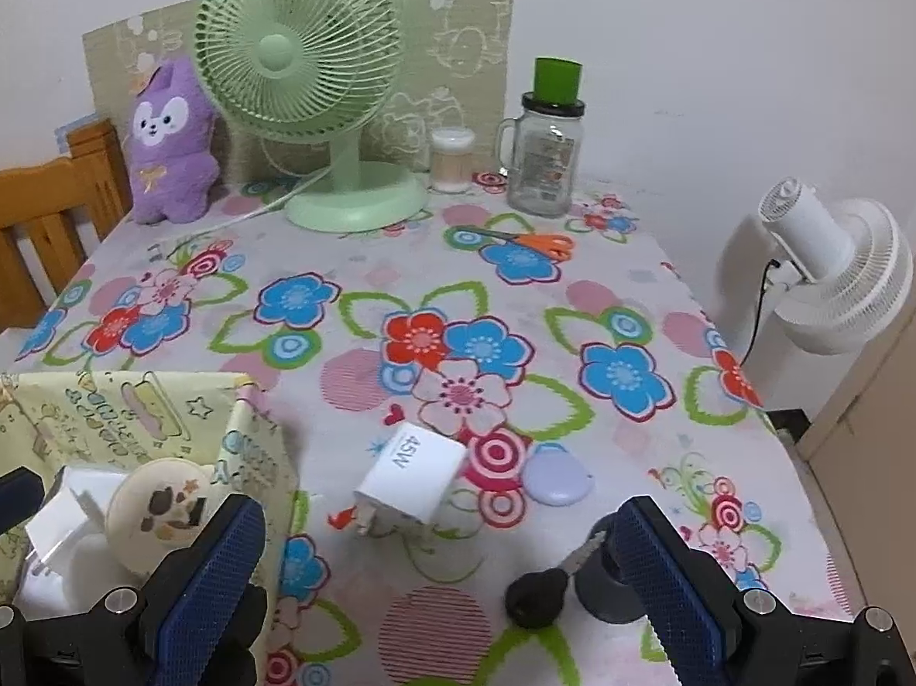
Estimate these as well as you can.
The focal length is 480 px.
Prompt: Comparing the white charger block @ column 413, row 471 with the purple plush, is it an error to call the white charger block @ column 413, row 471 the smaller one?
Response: no

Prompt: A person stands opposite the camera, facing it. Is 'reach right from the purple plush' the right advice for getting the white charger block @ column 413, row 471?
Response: no

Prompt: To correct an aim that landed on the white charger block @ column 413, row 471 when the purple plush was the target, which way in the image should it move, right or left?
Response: left

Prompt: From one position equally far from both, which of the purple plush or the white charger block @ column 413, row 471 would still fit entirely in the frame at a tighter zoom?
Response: the white charger block

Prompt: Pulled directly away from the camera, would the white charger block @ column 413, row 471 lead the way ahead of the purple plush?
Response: no

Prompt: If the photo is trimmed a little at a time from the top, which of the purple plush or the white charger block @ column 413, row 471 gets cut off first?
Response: the purple plush

